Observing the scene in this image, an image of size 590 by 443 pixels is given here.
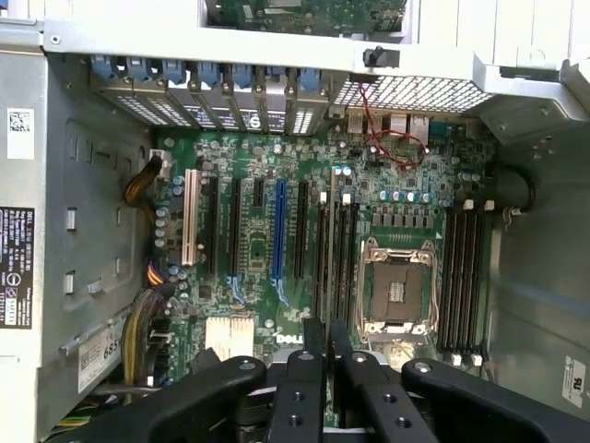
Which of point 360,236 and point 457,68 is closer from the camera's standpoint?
point 457,68

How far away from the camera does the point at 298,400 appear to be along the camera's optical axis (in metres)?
0.085

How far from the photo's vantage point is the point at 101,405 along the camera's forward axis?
28.7cm

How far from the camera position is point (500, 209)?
0.341 m

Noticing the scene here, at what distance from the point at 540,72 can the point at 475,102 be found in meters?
0.062

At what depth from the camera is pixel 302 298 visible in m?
0.347

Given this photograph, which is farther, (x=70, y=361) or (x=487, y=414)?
(x=70, y=361)

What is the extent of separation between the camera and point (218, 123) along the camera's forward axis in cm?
31.0

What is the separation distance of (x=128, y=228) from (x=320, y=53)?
0.212 metres

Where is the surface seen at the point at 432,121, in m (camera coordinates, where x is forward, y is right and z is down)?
(0.338, 0.130, -0.098)

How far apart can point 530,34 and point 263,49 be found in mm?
334

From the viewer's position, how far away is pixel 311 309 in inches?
13.68

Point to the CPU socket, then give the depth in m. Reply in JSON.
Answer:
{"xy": [399, 285], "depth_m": 0.352}

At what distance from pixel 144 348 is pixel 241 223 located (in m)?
0.133

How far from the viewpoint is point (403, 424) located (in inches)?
2.96

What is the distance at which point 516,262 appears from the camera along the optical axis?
325 mm

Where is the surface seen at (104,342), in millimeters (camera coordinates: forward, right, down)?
(271, -143, 88)

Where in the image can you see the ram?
(328, 346)

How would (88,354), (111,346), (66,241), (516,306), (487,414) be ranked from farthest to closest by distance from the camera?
(516,306), (111,346), (88,354), (66,241), (487,414)
